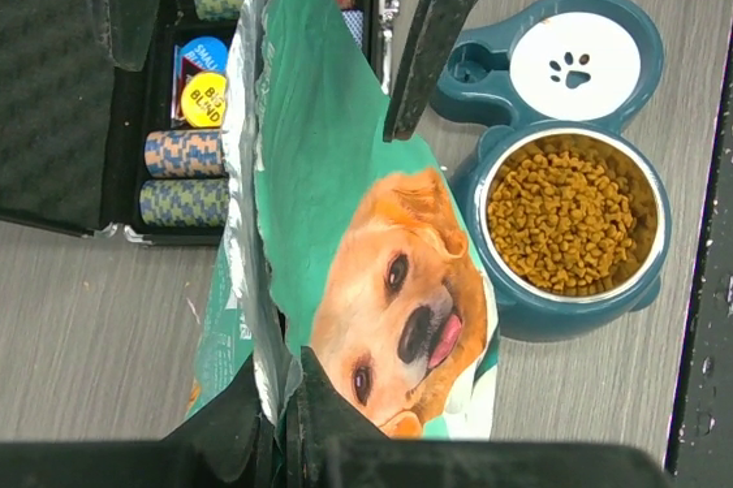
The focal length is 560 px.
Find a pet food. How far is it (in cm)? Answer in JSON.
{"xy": [560, 217], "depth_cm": 37.7}
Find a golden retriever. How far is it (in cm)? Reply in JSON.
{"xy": [399, 320], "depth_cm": 18.8}
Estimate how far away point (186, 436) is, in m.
0.083
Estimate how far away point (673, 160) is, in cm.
42.1
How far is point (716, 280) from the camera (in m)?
0.402
